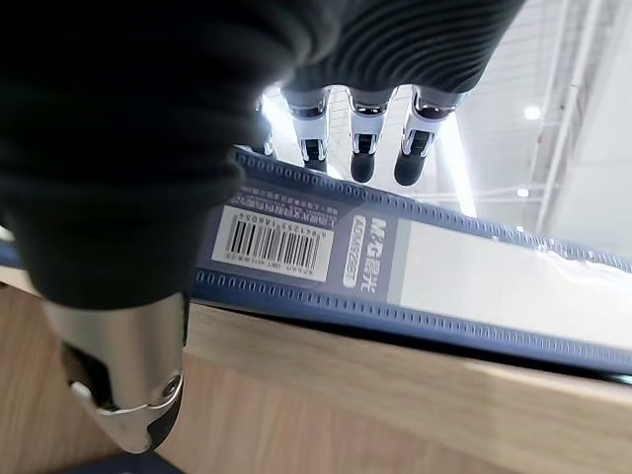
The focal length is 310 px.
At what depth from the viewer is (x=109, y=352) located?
0.06 metres

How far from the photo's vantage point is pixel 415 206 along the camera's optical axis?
0.09 metres

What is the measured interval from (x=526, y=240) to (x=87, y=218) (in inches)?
4.35

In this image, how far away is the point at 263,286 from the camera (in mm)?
92

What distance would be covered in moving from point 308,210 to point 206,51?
0.181ft

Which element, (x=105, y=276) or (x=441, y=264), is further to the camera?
(x=441, y=264)

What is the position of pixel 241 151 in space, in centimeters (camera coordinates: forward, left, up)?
(9.3, 1.8, 3.1)

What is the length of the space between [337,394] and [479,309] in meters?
0.05

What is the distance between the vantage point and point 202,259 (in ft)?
0.30

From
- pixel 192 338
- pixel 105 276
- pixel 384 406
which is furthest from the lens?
pixel 192 338

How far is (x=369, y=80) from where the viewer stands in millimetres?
82

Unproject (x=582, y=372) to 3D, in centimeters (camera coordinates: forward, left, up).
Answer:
(9.7, -8.7, -3.7)

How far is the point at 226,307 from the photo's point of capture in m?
0.10

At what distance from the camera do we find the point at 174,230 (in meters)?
0.06

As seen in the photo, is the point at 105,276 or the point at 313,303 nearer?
the point at 105,276

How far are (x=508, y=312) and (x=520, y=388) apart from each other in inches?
1.16

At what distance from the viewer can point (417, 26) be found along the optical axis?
0.06 m
